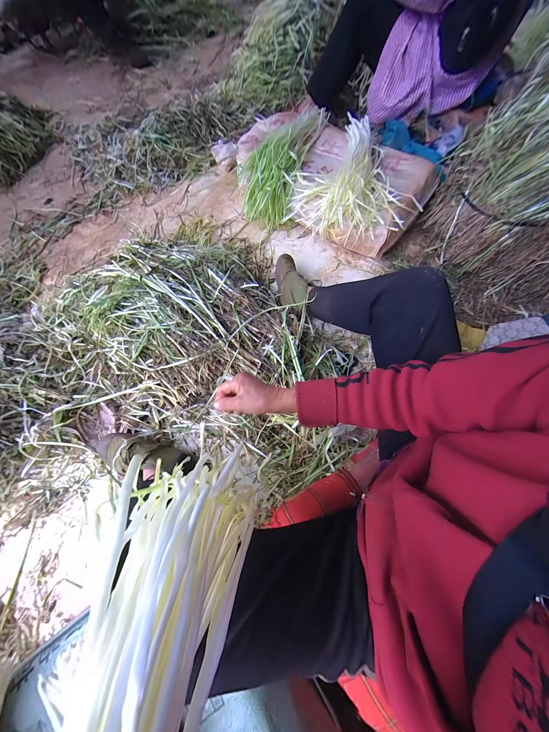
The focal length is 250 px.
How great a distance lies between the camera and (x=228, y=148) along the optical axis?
98.8 centimetres

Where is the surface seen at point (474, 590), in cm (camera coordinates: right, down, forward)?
(15.9, 17.8, 19.5)

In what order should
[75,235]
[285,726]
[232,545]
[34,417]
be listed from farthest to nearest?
[75,235] > [34,417] > [285,726] > [232,545]

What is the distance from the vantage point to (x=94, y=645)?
0.346ft

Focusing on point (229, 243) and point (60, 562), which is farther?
point (229, 243)

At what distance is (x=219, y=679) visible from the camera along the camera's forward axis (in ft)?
0.749

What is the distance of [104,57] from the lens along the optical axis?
1.556m

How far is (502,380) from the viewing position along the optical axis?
0.718 feet

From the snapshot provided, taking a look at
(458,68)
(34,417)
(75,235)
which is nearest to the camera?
(34,417)

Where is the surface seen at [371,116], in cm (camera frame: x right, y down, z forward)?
(38.0, -97.3, 95.7)

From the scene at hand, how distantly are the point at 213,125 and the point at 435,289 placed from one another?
4.267ft

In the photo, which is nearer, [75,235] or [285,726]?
[285,726]

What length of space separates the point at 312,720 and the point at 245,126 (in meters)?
1.860

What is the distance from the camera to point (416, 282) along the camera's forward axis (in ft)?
1.383

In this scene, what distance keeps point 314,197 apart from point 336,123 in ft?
2.187

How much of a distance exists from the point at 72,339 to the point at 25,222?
2.321ft

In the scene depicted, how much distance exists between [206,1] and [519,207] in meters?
2.465

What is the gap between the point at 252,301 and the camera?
2.239 ft

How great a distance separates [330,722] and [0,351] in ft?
3.590

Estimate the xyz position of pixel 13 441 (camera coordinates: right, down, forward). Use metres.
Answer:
(-0.683, 0.198, 0.640)

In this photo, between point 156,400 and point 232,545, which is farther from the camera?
point 156,400

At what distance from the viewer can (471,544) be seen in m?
0.196

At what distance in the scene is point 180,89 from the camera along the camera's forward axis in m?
1.457
